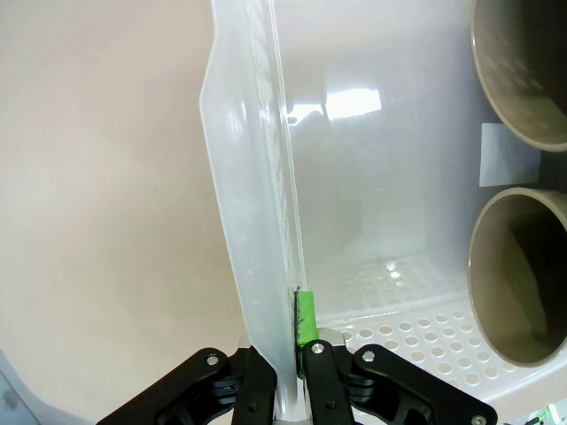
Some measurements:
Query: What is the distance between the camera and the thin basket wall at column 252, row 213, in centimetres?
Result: 8.0 centimetres or so.
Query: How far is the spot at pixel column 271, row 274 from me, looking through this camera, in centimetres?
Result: Estimated at 8.8 centimetres.
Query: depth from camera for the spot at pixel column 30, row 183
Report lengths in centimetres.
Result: It's 21.2 centimetres away.
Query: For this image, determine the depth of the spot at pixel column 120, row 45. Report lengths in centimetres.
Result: It's about 16.6 centimetres away.
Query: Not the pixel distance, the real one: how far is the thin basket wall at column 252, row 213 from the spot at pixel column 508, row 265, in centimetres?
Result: I get 18.6 centimetres.
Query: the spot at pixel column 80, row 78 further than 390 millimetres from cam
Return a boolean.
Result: false
